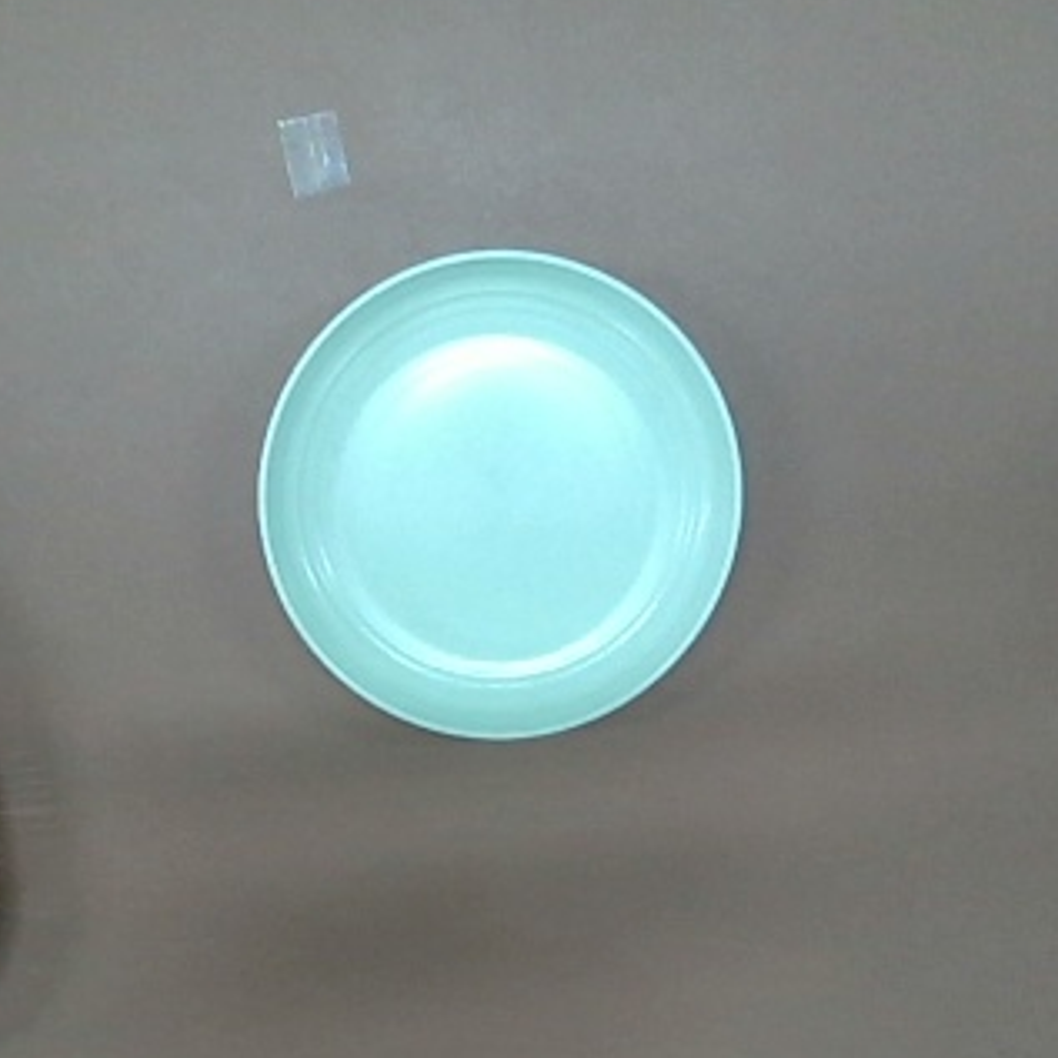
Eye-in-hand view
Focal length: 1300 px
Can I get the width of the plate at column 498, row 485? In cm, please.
approximately 19.5 cm
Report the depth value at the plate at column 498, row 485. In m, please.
approximately 0.545 m
